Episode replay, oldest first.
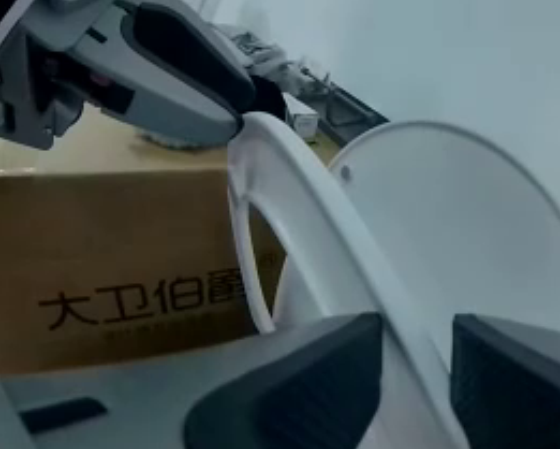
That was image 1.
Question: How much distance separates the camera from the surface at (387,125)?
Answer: ~28.6 centimetres

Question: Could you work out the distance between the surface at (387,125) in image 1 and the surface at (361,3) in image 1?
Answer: ~54.6 centimetres

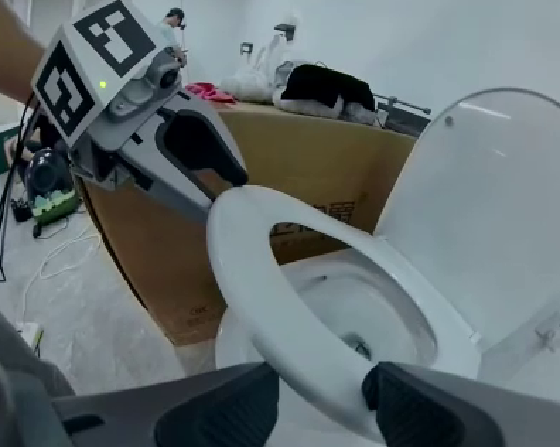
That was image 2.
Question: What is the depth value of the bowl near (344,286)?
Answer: ~46.8 centimetres

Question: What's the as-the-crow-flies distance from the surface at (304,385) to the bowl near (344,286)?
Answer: ~42.3 centimetres

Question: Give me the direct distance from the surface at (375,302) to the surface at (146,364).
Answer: ~74.5 centimetres

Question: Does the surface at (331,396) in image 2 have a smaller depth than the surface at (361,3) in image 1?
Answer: Yes

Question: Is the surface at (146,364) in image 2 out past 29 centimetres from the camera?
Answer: Yes

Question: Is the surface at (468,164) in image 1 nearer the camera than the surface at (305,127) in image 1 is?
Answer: Yes

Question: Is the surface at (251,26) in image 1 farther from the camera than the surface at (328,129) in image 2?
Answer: Yes

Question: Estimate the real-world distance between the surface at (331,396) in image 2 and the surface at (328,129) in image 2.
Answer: ~43.7 centimetres

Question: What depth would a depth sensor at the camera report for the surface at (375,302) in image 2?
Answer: ~44.6 centimetres

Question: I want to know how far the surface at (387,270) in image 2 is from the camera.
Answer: ~38.6 centimetres

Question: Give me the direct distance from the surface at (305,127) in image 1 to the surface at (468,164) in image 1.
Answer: ~41.4 centimetres

